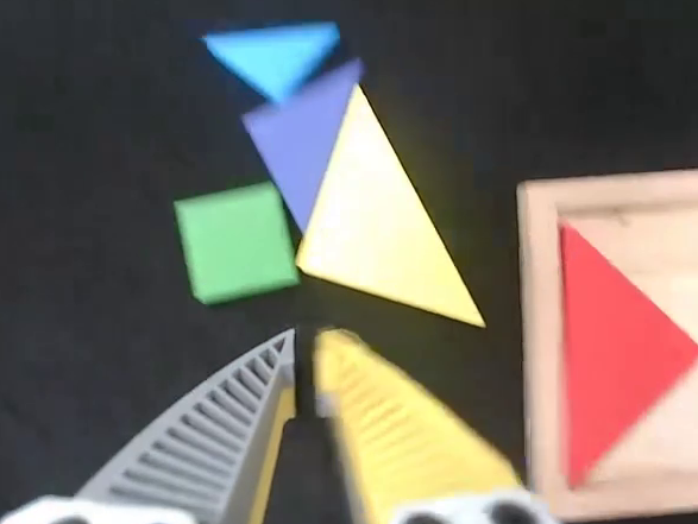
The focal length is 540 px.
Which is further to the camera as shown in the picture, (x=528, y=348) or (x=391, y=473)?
(x=528, y=348)

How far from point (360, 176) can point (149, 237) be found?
79 millimetres

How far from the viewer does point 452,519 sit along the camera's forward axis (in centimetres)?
7.4

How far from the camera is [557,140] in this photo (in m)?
0.19

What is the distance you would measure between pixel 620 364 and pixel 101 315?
18.3 centimetres

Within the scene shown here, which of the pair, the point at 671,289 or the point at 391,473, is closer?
the point at 391,473

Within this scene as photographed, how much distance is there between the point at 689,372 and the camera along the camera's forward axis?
0.630 ft

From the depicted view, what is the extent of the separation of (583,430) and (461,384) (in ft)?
0.14

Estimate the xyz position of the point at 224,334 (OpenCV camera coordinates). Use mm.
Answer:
(-45, 26, 191)

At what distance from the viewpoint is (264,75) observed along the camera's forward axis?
0.19 metres

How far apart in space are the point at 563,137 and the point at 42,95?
0.19 m

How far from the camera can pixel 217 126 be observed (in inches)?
7.60

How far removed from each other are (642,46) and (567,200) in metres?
0.06

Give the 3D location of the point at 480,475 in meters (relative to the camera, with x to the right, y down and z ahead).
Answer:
(0.021, 0.034, 0.087)

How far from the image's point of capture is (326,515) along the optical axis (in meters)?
0.19

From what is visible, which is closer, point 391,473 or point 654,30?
point 391,473

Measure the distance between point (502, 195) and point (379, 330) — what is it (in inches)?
2.57

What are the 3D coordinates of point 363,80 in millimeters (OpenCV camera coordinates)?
(5, -65, 194)

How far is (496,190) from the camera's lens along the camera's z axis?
19.3cm

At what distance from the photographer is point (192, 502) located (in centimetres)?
7.7

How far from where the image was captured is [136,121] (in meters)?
0.19
